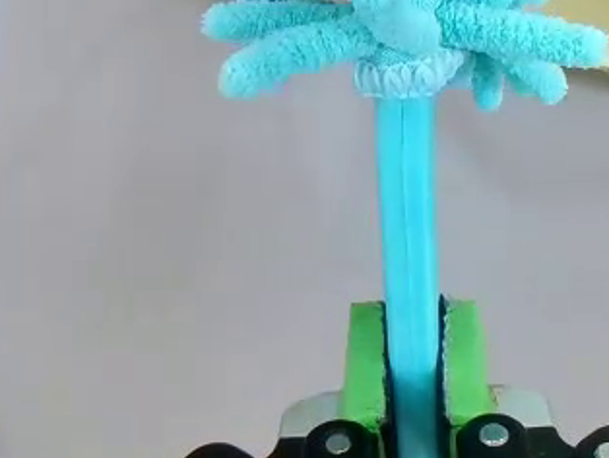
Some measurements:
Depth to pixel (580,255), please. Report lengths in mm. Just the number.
548
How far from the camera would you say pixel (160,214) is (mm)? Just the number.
510
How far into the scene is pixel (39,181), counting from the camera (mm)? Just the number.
498
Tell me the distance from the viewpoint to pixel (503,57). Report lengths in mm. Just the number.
115
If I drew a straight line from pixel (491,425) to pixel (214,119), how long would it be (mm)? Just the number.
420
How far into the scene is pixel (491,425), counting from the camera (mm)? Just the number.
109
